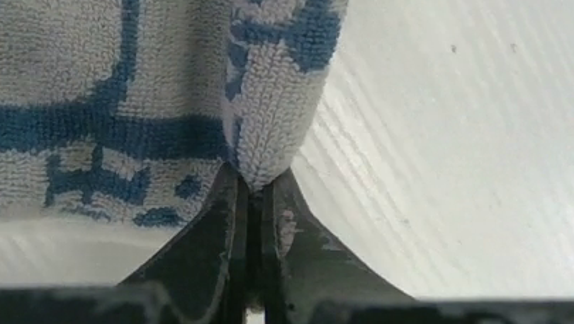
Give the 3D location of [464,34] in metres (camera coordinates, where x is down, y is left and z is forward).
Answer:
(-0.038, -0.053, 0.181)

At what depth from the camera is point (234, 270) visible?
87 millimetres

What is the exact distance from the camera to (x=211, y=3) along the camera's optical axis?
0.143m

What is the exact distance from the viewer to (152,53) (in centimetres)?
14.2

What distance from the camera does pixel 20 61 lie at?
134mm

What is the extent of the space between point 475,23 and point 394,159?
4.7 cm

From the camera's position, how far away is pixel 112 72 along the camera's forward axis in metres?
0.141

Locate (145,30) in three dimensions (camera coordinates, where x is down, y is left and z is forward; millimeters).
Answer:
(-31, 33, 140)

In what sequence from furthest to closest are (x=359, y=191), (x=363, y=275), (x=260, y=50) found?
(x=359, y=191), (x=260, y=50), (x=363, y=275)

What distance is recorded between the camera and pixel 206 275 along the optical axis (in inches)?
3.22

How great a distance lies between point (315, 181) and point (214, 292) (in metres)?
0.101

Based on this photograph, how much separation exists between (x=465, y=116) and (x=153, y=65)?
9.7cm

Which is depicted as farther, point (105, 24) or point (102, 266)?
point (102, 266)

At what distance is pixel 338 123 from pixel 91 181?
6.9 cm

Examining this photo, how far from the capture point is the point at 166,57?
0.143 metres

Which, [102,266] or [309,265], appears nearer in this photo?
[309,265]

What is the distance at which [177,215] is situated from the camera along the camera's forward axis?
0.503 ft

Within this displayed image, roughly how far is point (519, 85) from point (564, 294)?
76 mm

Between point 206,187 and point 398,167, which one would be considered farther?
point 398,167

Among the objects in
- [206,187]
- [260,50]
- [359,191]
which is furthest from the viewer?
[359,191]

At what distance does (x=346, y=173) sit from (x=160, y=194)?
0.181 ft

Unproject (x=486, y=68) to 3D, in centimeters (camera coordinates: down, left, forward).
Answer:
(-2.9, -6.1, 18.6)

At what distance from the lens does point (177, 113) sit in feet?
0.484
